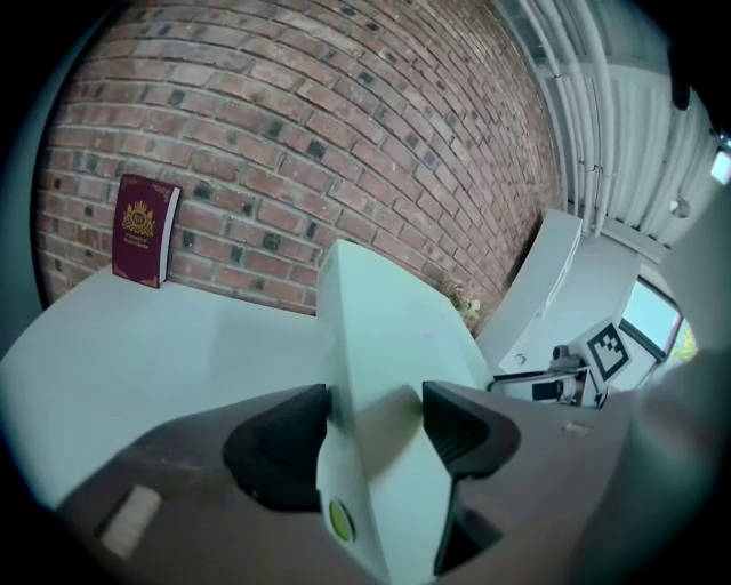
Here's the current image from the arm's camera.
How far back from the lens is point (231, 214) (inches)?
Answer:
About 11.6 inches
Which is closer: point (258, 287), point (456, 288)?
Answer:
Point (258, 287)
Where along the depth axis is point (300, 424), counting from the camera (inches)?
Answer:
About 2.4 inches
